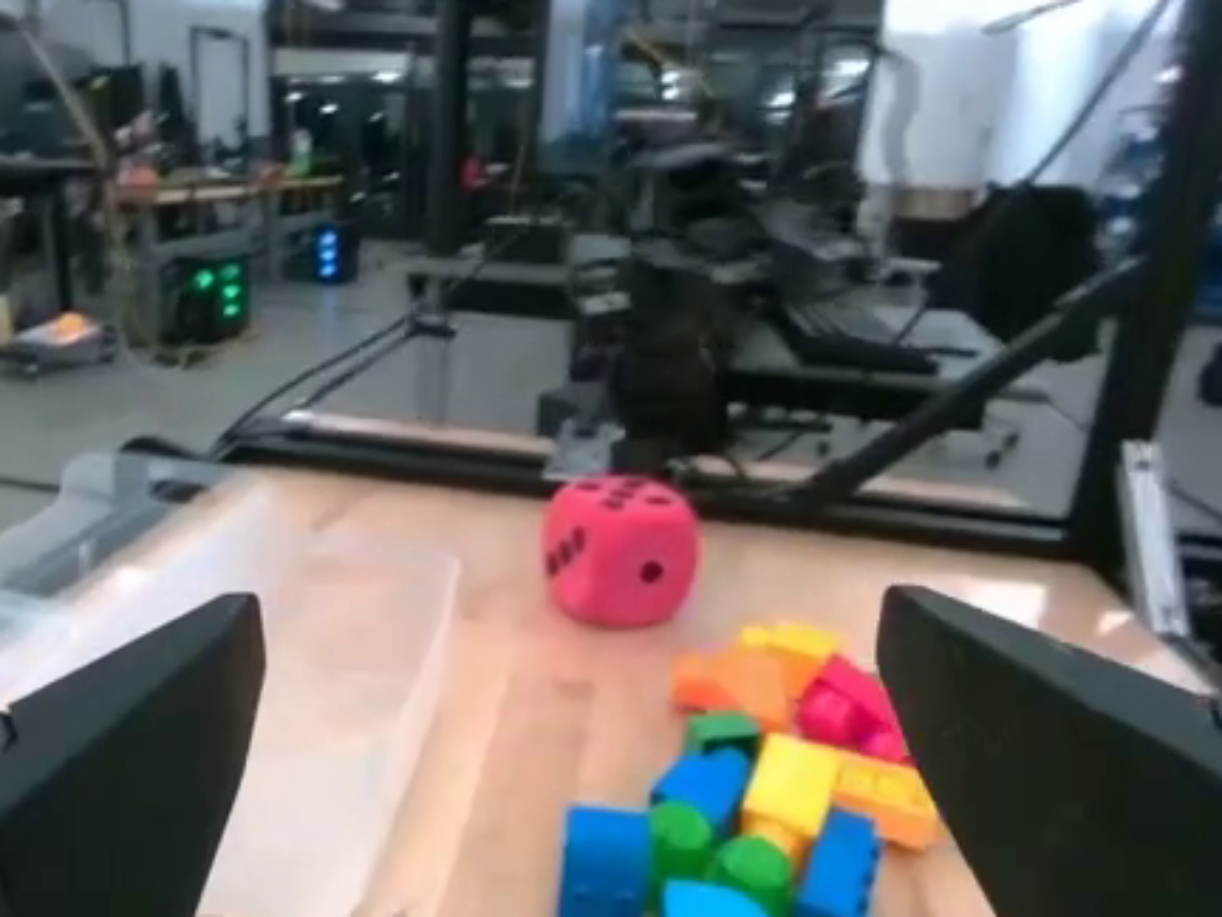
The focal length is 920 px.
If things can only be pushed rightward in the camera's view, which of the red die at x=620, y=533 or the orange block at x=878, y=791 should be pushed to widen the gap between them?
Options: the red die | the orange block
the orange block
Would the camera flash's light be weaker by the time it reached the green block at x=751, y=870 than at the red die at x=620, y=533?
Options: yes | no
no
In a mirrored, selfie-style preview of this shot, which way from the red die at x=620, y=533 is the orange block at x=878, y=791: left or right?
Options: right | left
left
